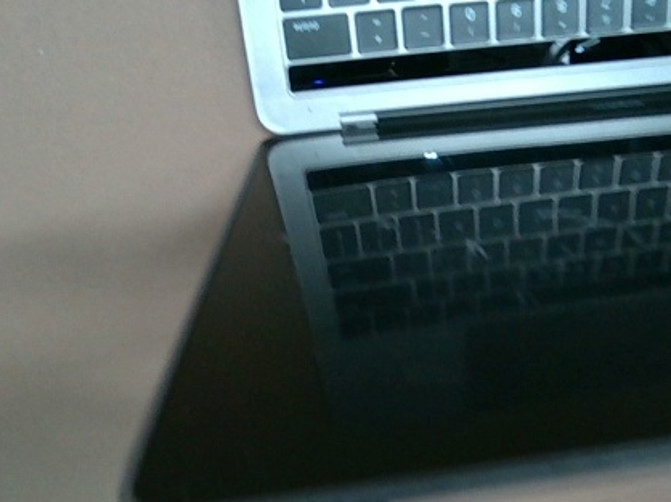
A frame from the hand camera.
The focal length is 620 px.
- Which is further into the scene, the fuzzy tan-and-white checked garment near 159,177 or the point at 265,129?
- I can't see the fuzzy tan-and-white checked garment here.
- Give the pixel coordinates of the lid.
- 569,310
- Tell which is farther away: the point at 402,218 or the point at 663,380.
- The point at 402,218.
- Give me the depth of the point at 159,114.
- 11 in.
